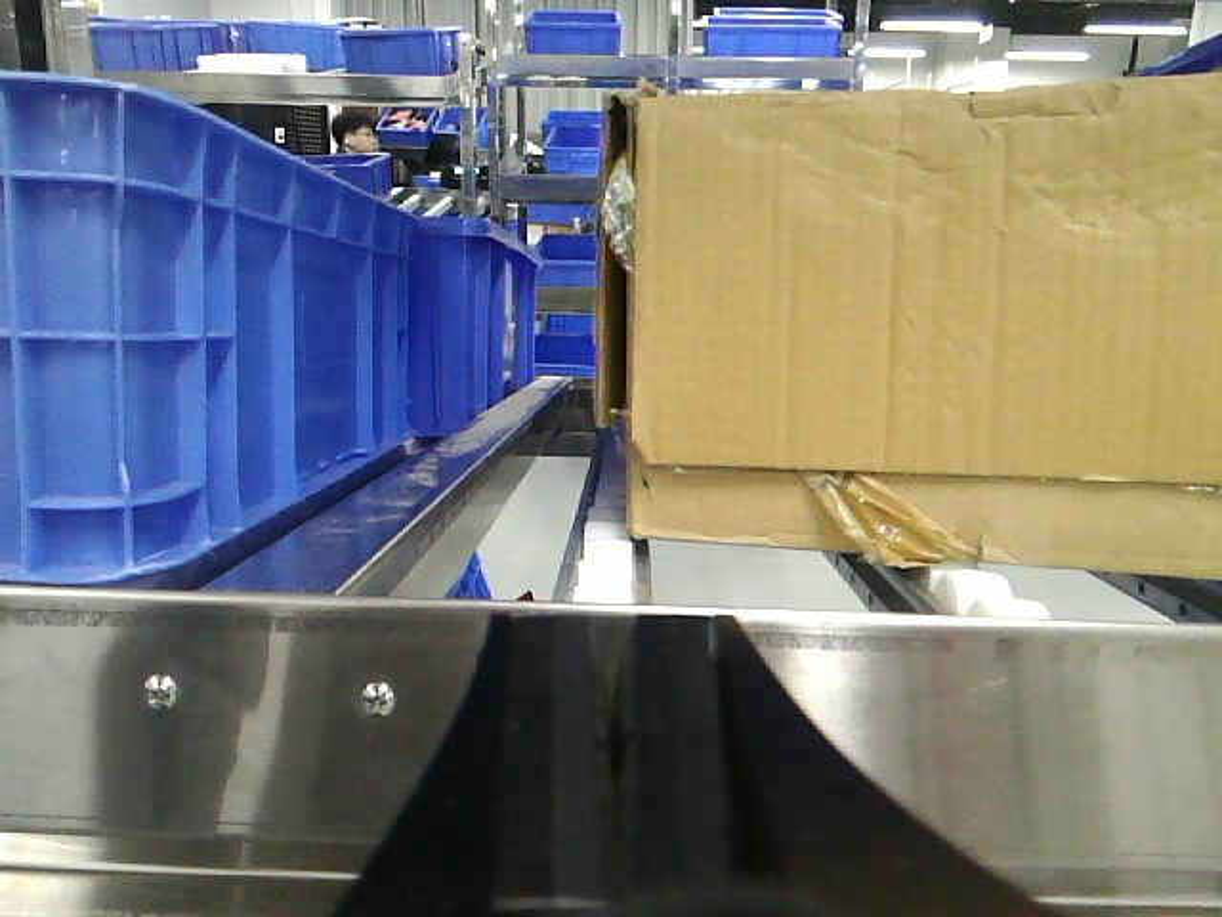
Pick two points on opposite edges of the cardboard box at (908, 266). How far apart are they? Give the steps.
Physical size ≈ 17.7 cm
Endpoints: (908, 92), (908, 530)
Apparent size = 530 − 92 = 438 px
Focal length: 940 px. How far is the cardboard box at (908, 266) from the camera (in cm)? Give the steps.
Distance = focal length × physical size / apparent size = 940 × 17.7 / 438 = 38.0 cm
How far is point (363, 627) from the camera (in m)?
0.26
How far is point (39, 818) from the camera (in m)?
0.25
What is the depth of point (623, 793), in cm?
8.1
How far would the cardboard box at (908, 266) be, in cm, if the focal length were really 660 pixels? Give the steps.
Distance = focal length × physical size / apparent size = 660 × 17.7 / 438 = 26.7 cm
